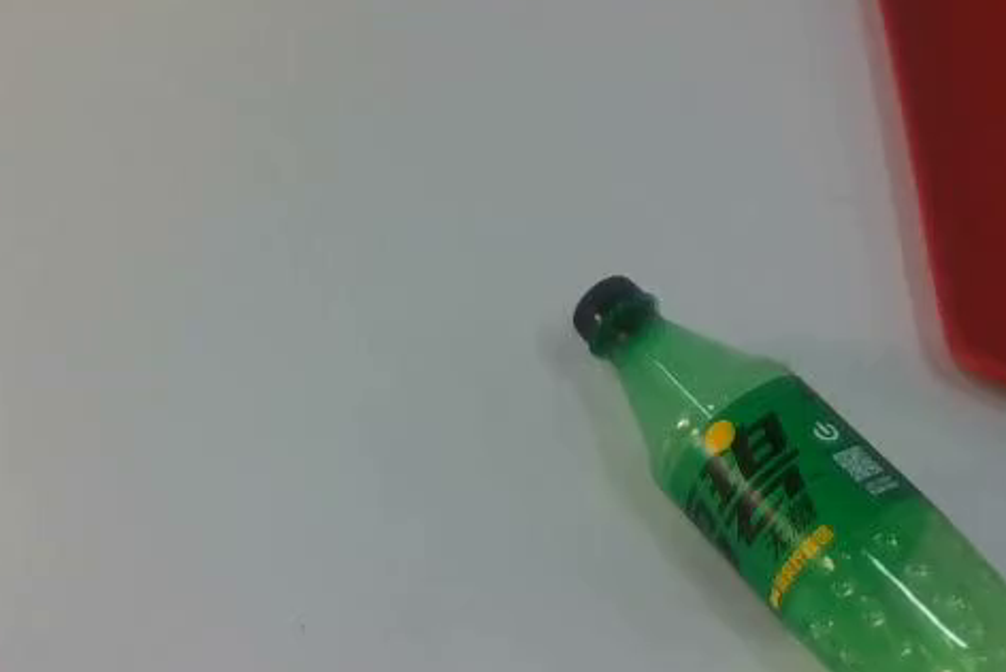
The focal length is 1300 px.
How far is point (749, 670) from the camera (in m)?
0.436
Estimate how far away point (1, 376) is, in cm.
53.1
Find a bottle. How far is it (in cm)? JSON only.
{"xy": [849, 553], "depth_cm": 40.7}
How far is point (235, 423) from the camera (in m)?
0.512
